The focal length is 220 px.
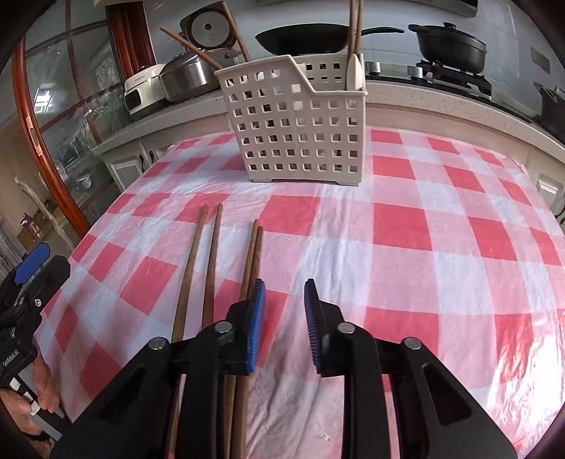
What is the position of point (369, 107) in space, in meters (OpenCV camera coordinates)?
(0.159, -0.235, 0.336)

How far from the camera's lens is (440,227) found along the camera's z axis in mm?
171

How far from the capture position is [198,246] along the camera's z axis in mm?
205

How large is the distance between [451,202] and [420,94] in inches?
9.10

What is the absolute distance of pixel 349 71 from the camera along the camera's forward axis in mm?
182

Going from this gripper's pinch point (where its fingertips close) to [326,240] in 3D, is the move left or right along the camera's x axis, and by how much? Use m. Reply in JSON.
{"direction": "right", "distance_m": 0.036}

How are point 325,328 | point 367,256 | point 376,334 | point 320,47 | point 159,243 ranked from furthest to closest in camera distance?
point 320,47 → point 159,243 → point 367,256 → point 376,334 → point 325,328

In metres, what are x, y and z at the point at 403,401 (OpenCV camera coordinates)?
(0.040, 0.056, 0.048)

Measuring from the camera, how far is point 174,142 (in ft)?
1.768

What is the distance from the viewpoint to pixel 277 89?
176 millimetres

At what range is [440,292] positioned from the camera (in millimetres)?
128

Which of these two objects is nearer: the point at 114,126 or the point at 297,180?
the point at 297,180

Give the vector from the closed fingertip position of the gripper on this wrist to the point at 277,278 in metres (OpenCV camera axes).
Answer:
(-0.006, -0.002, 0.037)

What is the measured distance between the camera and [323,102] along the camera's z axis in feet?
0.571

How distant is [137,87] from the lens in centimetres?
61.0

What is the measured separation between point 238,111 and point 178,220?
0.146 m

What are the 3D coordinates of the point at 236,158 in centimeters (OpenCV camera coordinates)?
(-7.9, -12.4, 34.2)

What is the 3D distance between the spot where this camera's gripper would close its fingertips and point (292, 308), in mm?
23

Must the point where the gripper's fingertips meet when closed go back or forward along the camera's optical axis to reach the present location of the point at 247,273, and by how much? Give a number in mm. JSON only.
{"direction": "forward", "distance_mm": 40}

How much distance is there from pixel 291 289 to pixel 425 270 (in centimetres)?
10.8

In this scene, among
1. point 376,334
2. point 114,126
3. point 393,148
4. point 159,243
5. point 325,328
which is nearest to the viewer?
point 325,328

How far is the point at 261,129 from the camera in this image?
0.215m

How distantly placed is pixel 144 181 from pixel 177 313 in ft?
1.115

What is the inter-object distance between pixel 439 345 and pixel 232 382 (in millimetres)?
136

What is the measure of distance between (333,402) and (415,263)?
120mm

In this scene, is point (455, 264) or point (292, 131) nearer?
point (455, 264)
